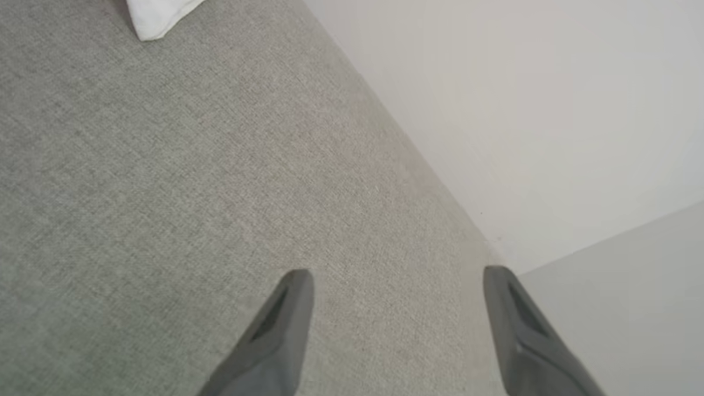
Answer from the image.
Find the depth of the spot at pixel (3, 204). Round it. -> 14cm.
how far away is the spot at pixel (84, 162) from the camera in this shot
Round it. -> 16cm.
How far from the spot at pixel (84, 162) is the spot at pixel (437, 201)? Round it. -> 28cm.
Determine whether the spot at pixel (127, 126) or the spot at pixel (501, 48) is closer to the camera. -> The spot at pixel (127, 126).
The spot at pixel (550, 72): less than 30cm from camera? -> No.
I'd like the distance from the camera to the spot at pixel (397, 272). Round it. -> 27cm.
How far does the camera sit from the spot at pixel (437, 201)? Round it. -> 38cm.
